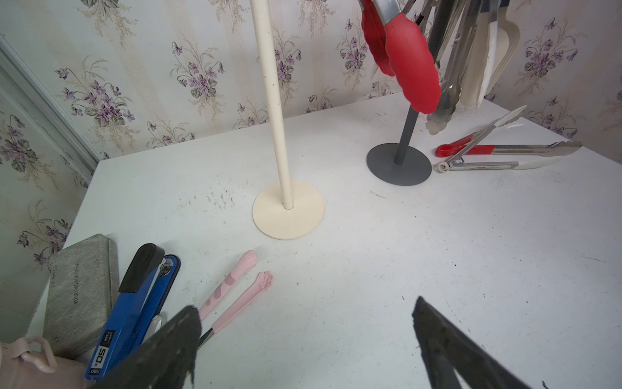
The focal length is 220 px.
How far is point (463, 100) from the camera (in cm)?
32.6
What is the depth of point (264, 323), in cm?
29.5
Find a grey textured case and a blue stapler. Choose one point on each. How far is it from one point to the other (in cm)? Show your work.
Grey textured case: pixel (83, 295), depth ≈ 29.3 cm
Blue stapler: pixel (150, 276), depth ≈ 30.1 cm
Difference in the image plane ≈ 8.8 cm
Depth difference = 30.1 - 29.3 = 0.8 cm
Total distance = √(difference in the image plane² + depth difference²) = √(8.8² + 0.8²) = 8.8 cm
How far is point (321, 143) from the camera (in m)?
0.563
